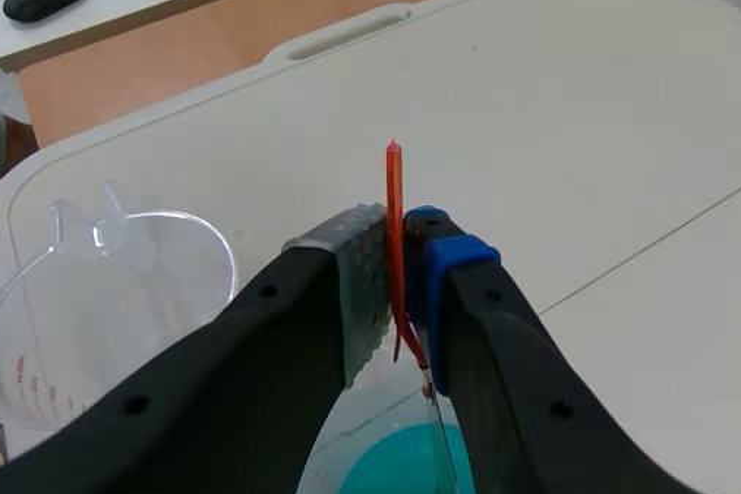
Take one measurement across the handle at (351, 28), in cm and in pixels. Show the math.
Physical span ≈ 12.3 cm
Edge pixels: (269, 61), (411, 6)
Span in the image = √((411 − 269)² + (61 − 6)²) = 152 px
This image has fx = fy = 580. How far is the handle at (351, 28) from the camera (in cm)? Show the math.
Depth = focal length × physical span ÷ span in the image = 580 × 12.3 ÷ 152 = 46.9 cm
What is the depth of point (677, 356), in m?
0.288
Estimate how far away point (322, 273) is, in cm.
9.7
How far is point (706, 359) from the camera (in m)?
0.287
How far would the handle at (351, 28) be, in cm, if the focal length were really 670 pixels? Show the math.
Depth = focal length × physical span ÷ span in the image = 670 × 12.3 ÷ 152 = 54.2 cm
